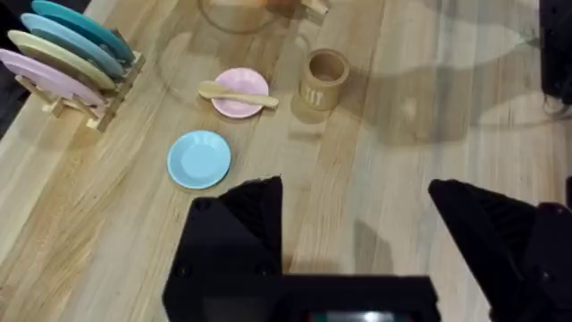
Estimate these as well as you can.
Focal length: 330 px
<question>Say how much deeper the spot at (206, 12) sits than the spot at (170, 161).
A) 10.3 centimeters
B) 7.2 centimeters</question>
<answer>A</answer>
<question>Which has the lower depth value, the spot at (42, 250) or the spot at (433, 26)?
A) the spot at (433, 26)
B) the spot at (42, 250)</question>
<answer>B</answer>
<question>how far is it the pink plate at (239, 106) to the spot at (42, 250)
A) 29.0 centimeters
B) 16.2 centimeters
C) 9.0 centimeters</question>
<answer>A</answer>
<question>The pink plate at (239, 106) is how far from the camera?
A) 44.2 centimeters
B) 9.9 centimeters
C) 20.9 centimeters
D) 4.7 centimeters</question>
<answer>A</answer>
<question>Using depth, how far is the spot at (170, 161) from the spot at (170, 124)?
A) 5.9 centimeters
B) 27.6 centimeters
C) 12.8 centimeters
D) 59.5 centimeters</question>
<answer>A</answer>
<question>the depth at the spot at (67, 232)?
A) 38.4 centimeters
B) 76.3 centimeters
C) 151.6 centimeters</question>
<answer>A</answer>
